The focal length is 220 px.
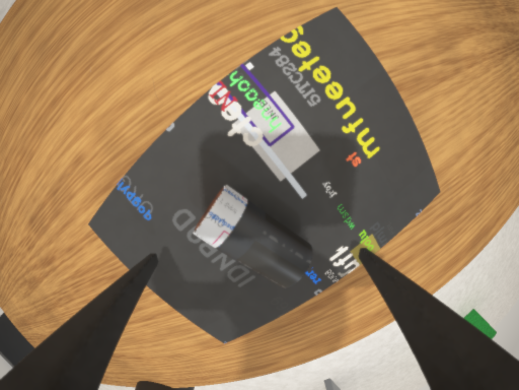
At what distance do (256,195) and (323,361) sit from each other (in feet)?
5.125

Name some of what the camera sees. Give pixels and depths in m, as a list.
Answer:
- book (288, 158): 0.101 m
- battery (255, 239): 0.085 m

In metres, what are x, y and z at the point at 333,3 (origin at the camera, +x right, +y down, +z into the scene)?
(0.047, -0.119, 0.092)

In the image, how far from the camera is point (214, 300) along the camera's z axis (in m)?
0.124

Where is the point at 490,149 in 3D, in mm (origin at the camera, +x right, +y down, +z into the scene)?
(227, -45, 122)

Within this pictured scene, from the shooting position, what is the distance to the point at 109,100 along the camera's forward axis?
0.104 m

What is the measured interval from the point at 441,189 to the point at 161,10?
23.7 centimetres

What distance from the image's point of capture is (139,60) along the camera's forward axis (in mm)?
98

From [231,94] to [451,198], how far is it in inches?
7.41

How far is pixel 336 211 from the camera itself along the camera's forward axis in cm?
11.0

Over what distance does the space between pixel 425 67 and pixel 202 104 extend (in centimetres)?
15.4

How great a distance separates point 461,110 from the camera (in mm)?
112

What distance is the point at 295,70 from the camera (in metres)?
0.089

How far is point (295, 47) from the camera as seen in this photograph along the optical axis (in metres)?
0.085

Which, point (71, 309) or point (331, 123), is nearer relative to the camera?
point (331, 123)

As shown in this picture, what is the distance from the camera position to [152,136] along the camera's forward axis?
0.113 metres

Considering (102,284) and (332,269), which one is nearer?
(332,269)

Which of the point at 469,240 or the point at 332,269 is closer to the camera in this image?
the point at 332,269
